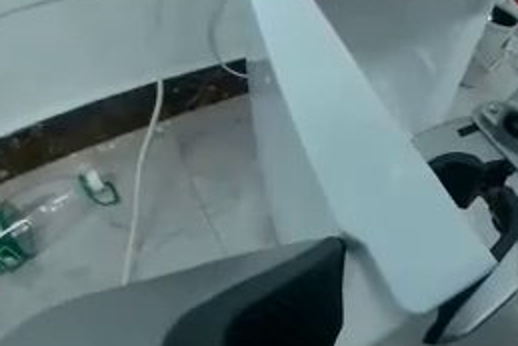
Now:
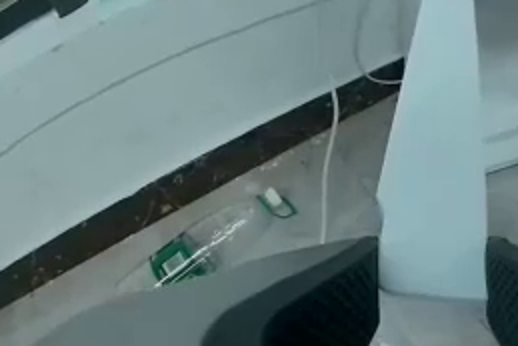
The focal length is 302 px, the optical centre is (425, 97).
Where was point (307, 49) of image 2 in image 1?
[155, 24]
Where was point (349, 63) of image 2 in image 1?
[202, 48]
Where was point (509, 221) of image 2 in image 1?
hidden
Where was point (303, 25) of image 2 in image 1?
out of view
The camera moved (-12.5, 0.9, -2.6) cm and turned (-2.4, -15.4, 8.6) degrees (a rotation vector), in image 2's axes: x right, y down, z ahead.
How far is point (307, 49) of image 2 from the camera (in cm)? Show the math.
Match in image 1: (155, 24)
Lens distortion: too large to triangulate
Depth by eye ≈ 52.7 cm
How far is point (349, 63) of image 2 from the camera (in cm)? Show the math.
Match in image 1: (202, 48)
Lens distortion: too large to triangulate
Depth by eye ≈ 61.2 cm
